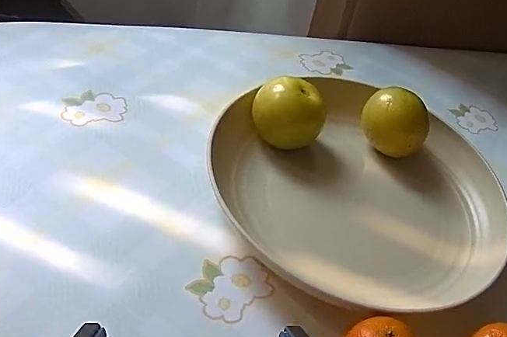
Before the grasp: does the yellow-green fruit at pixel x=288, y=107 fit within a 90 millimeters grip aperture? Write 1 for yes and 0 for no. 1
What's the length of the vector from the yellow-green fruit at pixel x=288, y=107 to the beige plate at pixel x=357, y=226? Roughly 85 millimeters.
